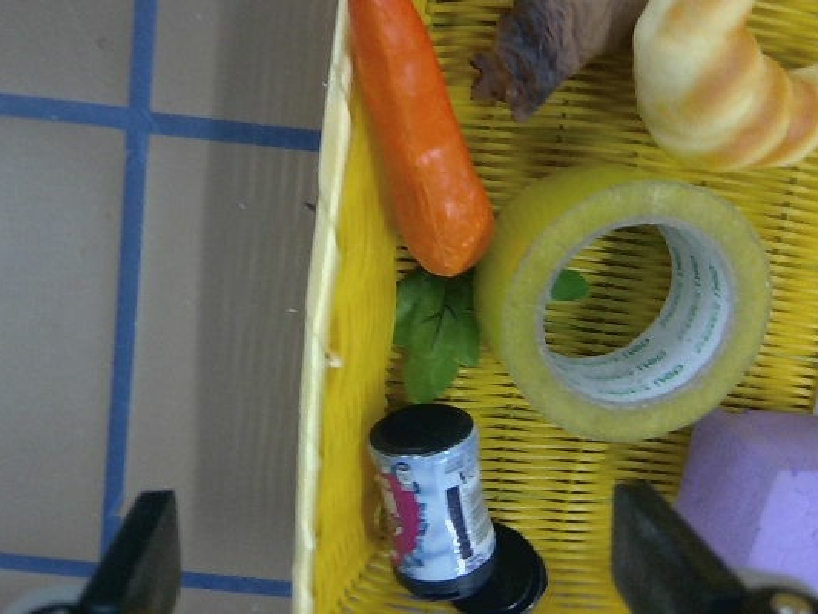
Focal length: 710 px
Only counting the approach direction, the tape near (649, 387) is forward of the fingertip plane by 0.141 m.
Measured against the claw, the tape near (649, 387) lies right.
